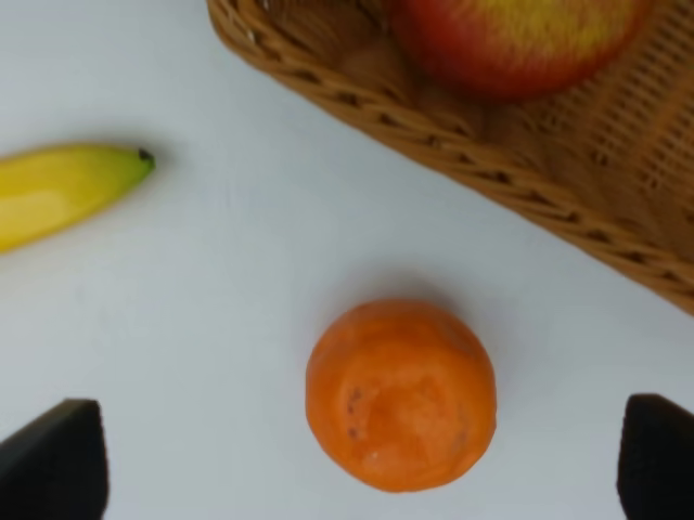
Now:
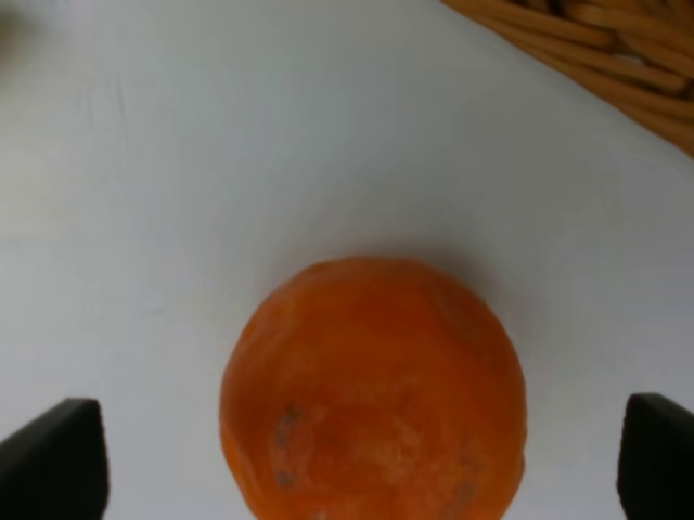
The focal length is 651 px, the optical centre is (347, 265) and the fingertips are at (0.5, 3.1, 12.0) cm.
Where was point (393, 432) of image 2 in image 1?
[417, 403]
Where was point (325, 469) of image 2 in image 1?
[377, 426]
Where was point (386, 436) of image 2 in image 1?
[413, 405]
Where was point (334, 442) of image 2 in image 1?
[382, 410]
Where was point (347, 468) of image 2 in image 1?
[390, 425]
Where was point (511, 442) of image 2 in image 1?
[487, 408]
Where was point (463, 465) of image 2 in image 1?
[459, 422]
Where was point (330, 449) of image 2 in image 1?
[379, 414]
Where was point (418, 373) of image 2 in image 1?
[431, 369]
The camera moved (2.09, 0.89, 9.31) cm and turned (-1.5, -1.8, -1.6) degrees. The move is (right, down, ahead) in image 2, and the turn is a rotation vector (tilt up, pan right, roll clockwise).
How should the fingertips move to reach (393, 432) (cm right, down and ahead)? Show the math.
In image 1: (417, 403)
Lens distortion: small
Corrected for the turn = (417, 403) rotated by (1.5, 1.8, 1.6) degrees = (434, 388)
Disparity in y = 388 - 432 = -44 px
Pixels from centre = 388 - 265 = 123 px
Depth = (focal length * move down - pixels from centre * move ahead) / disparity = (651 * 0.89 - 123 * 9.31) / (-44) = (579.39 - 1145.13) / (-44) = -565.74 / (-44) = 12.9 cm
Right of the camera = (x - centre x) * depth / focal length = (393 - 347) * 12.9 / 651 = 0.9 cm
Down from the camera = (y - centre y) * depth / focal length = (432 - 265) * 12.9 / 651 = 3.3 cm
From the fingertips = (right, down, depth) - fingertips = (0.9, 3.3, 12.9) - (0.5, 3.1, 12.0) = (0.4, 0.2, 0.9) cm
Between the fingers? maybe
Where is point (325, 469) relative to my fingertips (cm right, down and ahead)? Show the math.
In image 1: (377, 426)
Lens distortion: small
Corrected for the turn = (377, 426) rotated by (1.5, 1.8, 1.6) degrees = (393, 409)
Disparity in x = 393 - 325 = 68 px
Pixels from centre = 393 - 347 = 46 px
Depth = (focal length * move right - pixels from centre * move ahead) / disparity = (651 * 2.09 - 46 * 9.31) / 68 = (1360.59 - 428.26) / 68 = 932.33 / 68 = 13.7 cm
Right of the camera = (x - centre x) * depth / focal length = (325 - 347) * 13.7 / 651 = -0.5 cm
Down from the camera = (y - centre y) * depth / focal length = (469 - 265) * 13.7 / 651 = 4.3 cm
From the fingertips = (right, down, depth) - fingertips = (-0.5, 4.3, 13.7) - (0.5, 3.1, 12.0) = (-1.0, 1.2, 1.7) cm
Between the fingers? maybe
